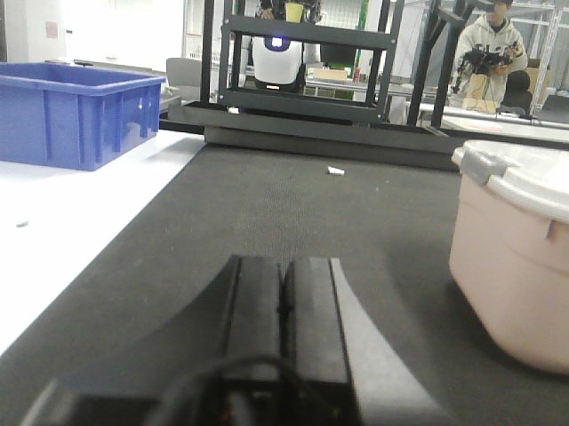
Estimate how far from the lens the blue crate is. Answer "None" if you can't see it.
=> Roughly 30.7 inches.
